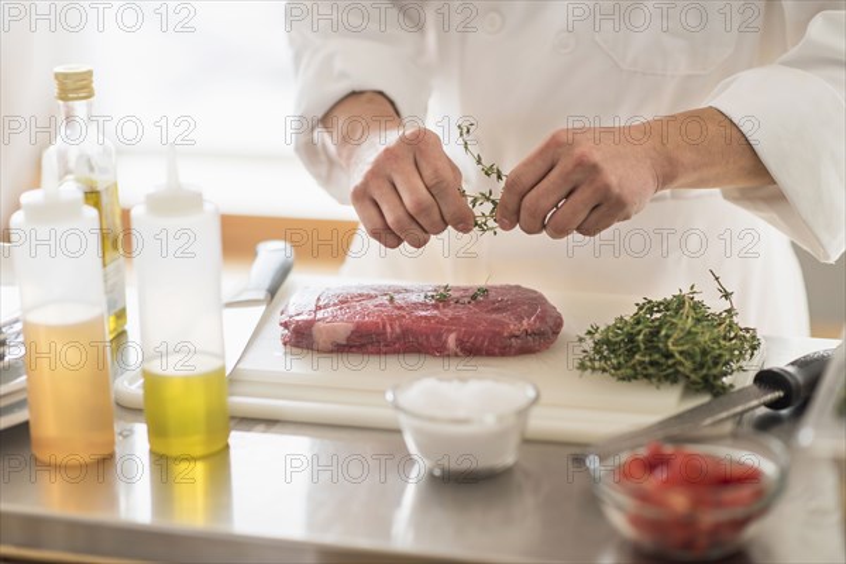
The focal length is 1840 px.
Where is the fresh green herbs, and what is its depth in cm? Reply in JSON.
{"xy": [671, 343], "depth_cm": 136.0}
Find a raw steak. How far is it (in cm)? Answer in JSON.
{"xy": [420, 322], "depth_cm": 143.7}
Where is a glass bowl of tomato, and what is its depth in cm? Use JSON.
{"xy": [691, 492], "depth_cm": 112.3}
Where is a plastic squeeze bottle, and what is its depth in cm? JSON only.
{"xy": [182, 319], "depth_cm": 127.8}
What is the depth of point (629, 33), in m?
1.68
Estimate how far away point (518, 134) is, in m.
1.74
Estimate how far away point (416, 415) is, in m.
1.22
